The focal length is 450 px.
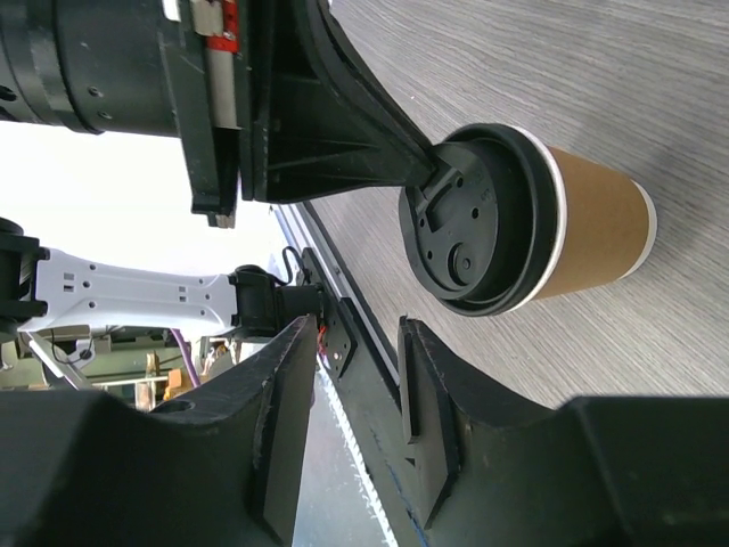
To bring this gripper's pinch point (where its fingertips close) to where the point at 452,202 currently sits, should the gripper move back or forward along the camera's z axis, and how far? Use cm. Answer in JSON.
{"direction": "forward", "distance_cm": 5.1}

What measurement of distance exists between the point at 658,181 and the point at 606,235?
0.062 meters

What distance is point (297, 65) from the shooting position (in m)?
0.147

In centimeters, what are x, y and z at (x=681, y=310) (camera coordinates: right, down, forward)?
(15.6, 1.9, 21.8)

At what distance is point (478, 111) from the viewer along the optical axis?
34.5 centimetres

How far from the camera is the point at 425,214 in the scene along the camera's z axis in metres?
0.218

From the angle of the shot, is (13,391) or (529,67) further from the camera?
(529,67)

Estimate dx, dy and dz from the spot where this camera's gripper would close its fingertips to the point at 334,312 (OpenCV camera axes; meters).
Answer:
(-0.038, 0.033, 0.418)

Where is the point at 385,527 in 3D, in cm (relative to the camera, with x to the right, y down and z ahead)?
(2.0, 26.9, 46.9)

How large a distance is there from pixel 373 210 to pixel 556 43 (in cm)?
25.5

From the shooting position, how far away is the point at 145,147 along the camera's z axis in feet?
2.275

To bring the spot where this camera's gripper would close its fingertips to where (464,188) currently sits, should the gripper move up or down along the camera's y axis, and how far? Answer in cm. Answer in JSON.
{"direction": "up", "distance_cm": 5.4}

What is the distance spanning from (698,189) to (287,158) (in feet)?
0.634

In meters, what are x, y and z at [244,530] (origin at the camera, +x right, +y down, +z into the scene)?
(-0.020, 0.043, 0.073)

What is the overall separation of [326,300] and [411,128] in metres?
0.412

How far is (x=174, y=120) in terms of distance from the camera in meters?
0.144

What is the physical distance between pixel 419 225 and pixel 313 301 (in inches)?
14.73

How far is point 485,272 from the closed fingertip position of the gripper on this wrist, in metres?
0.064

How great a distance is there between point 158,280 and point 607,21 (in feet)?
1.373

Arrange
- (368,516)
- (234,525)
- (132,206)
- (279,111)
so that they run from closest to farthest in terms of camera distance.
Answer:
(234,525) → (279,111) → (368,516) → (132,206)

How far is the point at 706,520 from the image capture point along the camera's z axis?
0.097ft

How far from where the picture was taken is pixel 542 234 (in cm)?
17.3

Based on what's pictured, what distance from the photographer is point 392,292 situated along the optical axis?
463 mm

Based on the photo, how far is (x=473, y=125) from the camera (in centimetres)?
19.8

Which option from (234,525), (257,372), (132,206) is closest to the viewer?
(234,525)

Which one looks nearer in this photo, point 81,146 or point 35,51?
point 35,51

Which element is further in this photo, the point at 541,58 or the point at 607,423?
the point at 541,58
